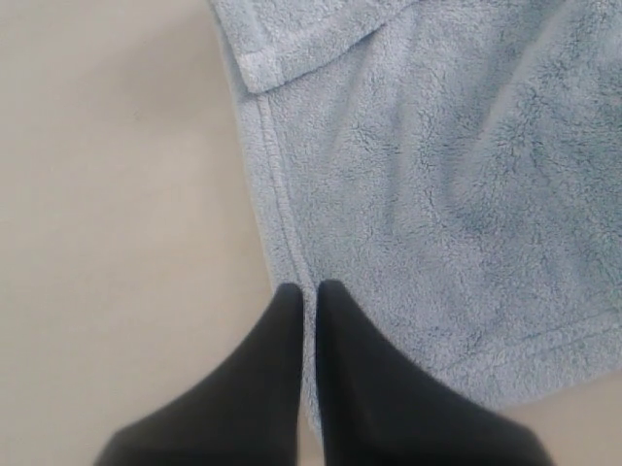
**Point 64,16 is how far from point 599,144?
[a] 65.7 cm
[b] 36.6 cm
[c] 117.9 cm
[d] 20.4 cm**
b

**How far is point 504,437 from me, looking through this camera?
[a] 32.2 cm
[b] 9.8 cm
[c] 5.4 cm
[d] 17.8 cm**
c

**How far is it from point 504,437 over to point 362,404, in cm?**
1.8 cm.

